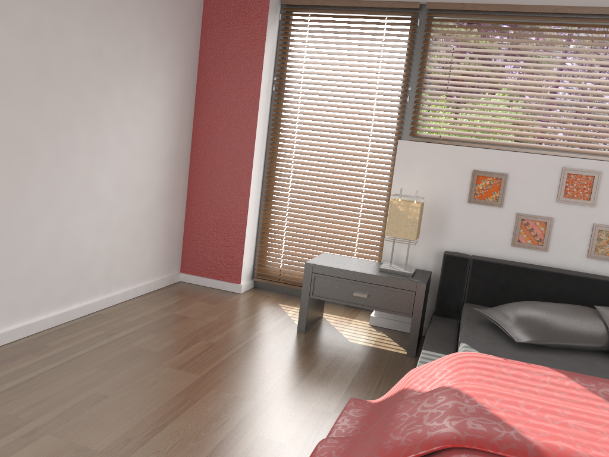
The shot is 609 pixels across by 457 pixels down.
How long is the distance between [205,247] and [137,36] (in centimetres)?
152

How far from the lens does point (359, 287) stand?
9.84 feet

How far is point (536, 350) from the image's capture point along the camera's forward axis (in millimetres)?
2332

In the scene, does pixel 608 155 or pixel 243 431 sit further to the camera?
pixel 608 155

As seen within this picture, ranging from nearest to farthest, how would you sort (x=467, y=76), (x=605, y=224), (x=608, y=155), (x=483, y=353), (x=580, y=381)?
1. (x=580, y=381)
2. (x=483, y=353)
3. (x=605, y=224)
4. (x=608, y=155)
5. (x=467, y=76)

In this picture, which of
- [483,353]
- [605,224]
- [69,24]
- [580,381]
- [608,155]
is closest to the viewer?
[580,381]

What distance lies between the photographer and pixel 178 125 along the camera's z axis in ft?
11.9

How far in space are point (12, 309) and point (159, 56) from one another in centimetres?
174

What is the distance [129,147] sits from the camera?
10.4ft

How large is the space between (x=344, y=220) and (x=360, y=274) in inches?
31.2

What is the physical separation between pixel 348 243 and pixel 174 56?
67.7 inches

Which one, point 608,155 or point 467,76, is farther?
point 467,76

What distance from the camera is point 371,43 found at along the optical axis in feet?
11.8

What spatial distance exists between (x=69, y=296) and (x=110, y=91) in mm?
1144

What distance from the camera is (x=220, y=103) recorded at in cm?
374

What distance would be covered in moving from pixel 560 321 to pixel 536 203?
88cm

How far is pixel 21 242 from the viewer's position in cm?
250

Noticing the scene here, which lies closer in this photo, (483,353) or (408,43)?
(483,353)

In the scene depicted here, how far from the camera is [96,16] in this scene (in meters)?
2.74

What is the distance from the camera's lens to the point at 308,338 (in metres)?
3.04

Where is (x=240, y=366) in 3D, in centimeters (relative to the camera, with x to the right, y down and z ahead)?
(-31, 67, 254)

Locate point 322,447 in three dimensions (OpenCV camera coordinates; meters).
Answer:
(0.06, 0.77, 1.85)

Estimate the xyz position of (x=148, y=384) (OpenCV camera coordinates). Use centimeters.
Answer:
(-66, 66, 225)
